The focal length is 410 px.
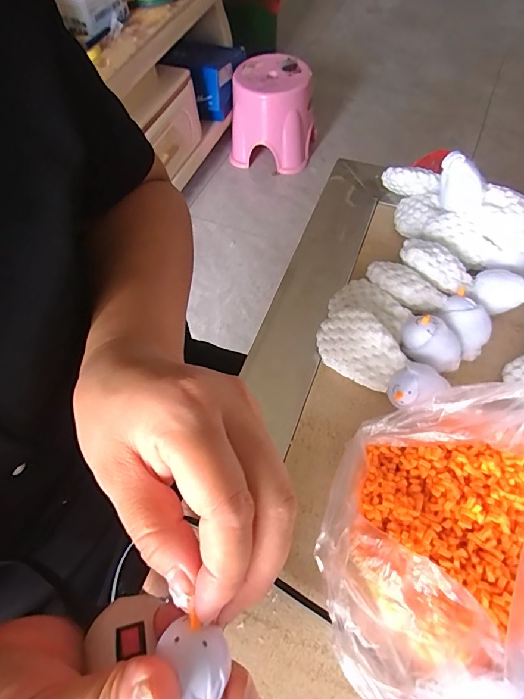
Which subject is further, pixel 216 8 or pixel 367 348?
pixel 216 8

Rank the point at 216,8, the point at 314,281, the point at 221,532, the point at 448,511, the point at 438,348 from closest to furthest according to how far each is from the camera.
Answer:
the point at 221,532
the point at 448,511
the point at 438,348
the point at 314,281
the point at 216,8

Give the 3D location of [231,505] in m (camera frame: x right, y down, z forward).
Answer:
(-0.009, 0.049, 0.128)

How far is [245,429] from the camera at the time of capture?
150mm

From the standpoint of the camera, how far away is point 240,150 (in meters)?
1.438

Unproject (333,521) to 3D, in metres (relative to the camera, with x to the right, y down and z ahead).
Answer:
(0.037, 0.089, 0.212)

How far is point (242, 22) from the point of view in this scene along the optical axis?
5.271 feet

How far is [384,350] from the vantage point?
257 mm

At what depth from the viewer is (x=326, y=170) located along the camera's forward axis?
1.395m

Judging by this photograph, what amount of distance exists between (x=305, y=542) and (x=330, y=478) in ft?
0.126

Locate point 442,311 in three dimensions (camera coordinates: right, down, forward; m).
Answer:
(0.119, -0.025, 0.270)

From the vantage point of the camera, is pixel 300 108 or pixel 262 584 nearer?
pixel 262 584

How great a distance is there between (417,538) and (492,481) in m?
0.052

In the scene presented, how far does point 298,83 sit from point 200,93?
1.010 feet

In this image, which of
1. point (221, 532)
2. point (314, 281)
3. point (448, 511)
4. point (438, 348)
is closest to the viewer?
point (221, 532)

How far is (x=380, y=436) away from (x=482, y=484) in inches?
2.32

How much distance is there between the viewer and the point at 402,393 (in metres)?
0.243

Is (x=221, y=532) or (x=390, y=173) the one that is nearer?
(x=221, y=532)

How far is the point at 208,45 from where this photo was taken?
54.22 inches

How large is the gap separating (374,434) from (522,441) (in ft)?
0.260

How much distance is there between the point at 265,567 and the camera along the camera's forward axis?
13.9cm

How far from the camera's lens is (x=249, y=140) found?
139.8 cm
